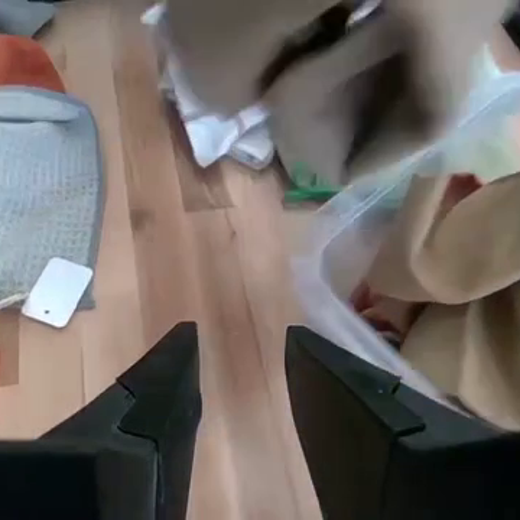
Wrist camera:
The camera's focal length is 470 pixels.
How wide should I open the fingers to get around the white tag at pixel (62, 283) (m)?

About 0.035 metres.

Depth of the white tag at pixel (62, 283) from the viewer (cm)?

About 34.2 centimetres.

